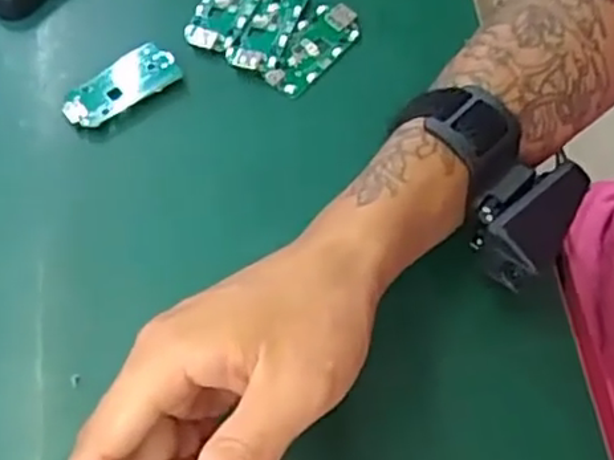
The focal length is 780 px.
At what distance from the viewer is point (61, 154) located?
0.395 m

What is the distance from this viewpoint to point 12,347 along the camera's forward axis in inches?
14.45

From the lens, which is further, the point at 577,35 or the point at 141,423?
the point at 577,35

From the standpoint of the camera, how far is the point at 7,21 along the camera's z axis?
0.432 meters

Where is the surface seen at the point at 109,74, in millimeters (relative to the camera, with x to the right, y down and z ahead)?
(-106, -83, 413)

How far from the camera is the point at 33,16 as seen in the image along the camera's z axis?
430 millimetres

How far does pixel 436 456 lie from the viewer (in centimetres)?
35.5

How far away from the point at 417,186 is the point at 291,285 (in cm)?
7.3

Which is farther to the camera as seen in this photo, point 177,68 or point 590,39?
point 177,68

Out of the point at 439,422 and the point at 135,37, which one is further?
the point at 135,37

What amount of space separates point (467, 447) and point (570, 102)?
0.540 feet

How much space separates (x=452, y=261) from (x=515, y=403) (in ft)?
0.230

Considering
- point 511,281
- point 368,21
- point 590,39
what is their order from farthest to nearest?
point 368,21 > point 590,39 > point 511,281

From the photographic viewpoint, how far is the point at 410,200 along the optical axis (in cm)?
31.3

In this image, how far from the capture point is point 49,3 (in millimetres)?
432

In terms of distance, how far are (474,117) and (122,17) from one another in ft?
0.688

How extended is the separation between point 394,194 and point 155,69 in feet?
0.567

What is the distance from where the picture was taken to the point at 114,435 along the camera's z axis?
260 millimetres

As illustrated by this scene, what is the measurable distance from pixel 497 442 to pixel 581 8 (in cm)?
20.3

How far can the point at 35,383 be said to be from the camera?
0.355 metres

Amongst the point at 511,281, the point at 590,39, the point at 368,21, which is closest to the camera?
the point at 511,281

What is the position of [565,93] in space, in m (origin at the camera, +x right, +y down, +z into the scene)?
(0.119, -0.063, 0.359)

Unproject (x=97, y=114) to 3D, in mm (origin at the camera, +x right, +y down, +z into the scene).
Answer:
(-109, -60, 401)
